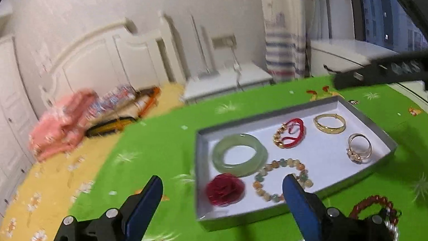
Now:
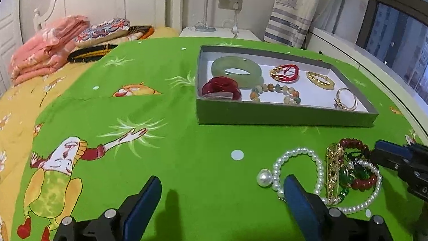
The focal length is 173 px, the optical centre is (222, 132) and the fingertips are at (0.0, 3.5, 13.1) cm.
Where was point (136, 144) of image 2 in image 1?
out of view
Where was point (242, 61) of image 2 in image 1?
[241, 137]
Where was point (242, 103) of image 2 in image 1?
[243, 213]
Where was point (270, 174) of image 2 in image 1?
out of view
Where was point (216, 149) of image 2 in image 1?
out of view
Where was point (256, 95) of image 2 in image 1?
[259, 185]
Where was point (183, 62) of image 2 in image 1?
[185, 149]
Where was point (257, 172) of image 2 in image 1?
out of view
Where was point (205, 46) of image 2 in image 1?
[201, 130]
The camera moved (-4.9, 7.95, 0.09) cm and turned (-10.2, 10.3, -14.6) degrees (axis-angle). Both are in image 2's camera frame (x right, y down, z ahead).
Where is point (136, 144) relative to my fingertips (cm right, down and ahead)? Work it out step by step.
Same point in image 1: out of view, so can't triangulate
Depth by eye ≈ 15.7 cm
Right of the camera ≈ -8.6 cm
Down from the camera ≈ 1.2 cm
Offset = (right, down, depth) − fingertips = (-8.6, 1.2, 15.7) − (0.0, 3.5, 13.1) = (-8.6, -2.3, 2.6) cm
Would the fingertips close on that exact spot? no
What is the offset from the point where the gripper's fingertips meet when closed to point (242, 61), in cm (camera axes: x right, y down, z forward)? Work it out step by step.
Same point in image 1: (241, 137)
Lens distortion: too large to triangulate
Depth by eye ≈ 27.3 cm
Right of the camera ≈ 3.3 cm
Down from the camera ≈ -11.8 cm
Offset = (right, down, depth) − fingertips = (3.3, -11.8, 27.3) − (0.0, 3.5, 13.1) = (3.3, -15.3, 14.2) cm
Would the fingertips close on that exact spot? no
